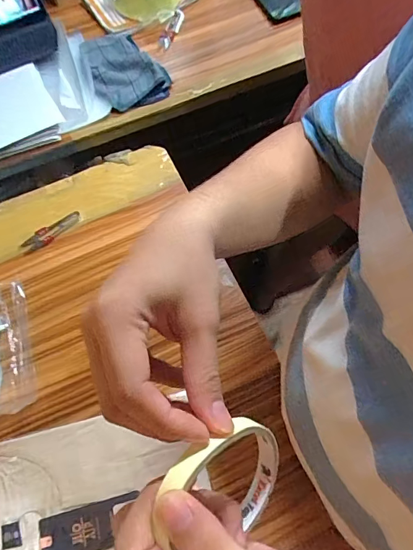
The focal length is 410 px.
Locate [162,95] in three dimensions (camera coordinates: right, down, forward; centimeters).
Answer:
(-8.1, -32.6, 73.7)

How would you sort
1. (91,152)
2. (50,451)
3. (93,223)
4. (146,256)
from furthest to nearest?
(91,152) → (93,223) → (50,451) → (146,256)

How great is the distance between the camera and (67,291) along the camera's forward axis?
1.970 ft

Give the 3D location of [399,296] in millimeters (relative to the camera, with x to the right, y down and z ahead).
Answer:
(119, 13, 256)

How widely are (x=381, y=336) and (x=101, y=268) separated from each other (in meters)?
0.432

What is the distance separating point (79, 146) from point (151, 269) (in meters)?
0.581

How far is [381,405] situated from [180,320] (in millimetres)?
164

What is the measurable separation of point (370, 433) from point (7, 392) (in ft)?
1.493

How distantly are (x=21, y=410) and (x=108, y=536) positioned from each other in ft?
0.629

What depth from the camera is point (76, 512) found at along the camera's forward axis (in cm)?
46.4

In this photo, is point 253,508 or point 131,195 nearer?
point 253,508

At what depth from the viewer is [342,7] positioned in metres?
0.460

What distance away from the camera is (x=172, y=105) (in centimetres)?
74.0

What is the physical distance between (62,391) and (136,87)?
1.717 ft

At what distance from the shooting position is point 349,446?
1.075 feet

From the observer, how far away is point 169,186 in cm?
66.0

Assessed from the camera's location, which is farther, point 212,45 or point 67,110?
point 212,45

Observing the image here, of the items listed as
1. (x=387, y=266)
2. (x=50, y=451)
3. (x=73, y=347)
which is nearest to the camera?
(x=387, y=266)

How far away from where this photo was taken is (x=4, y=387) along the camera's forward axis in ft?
1.784

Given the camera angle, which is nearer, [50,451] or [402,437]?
[402,437]

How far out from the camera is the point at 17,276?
1.989 feet

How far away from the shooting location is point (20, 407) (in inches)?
21.11

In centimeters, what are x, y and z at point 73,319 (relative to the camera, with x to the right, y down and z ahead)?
(-19.0, 6.3, 58.1)
